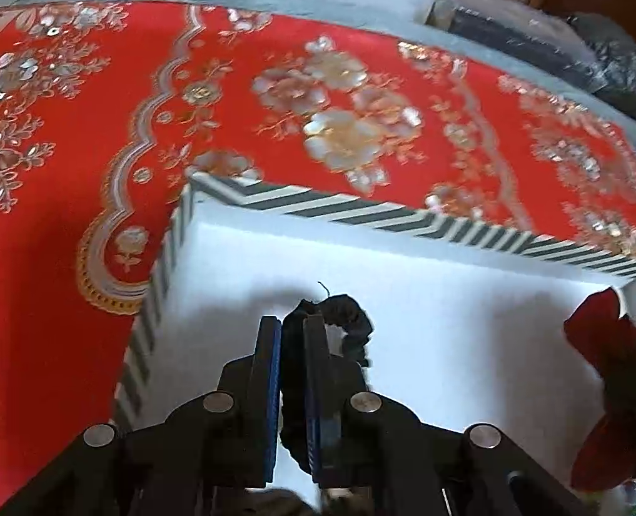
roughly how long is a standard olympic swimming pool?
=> an olympic swimming pool is 50 metres long.
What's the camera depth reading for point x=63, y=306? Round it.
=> 15 cm
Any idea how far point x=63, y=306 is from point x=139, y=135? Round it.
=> 12 cm
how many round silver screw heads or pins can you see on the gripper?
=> there are four of them.
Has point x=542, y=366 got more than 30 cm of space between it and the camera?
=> nope
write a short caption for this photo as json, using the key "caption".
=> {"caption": "a black gripper holds a dark scrunched-up item over a white box with a striped rim, on a red floral surface"}
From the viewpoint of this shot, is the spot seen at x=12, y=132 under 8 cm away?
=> nope
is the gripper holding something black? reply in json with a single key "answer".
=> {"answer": "yes"}
